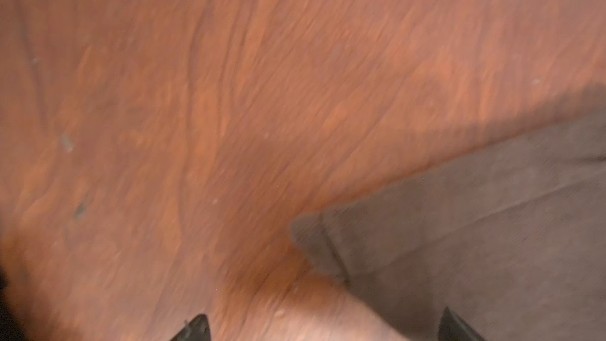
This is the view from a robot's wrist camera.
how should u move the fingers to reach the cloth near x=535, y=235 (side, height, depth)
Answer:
4.0 inches to the right, 0.4 inches up, 1.4 inches forward
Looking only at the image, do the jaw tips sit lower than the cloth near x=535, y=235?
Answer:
yes
